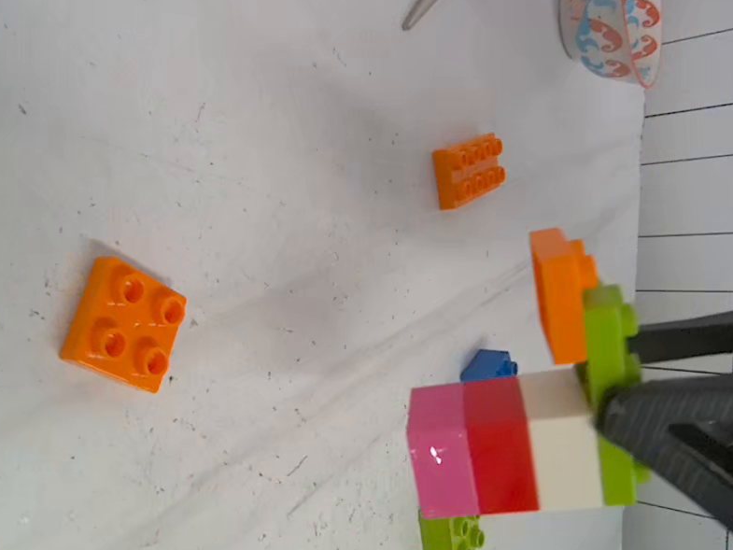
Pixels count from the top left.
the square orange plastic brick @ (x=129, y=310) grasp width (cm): 3.3
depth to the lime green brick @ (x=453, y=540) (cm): 33.7
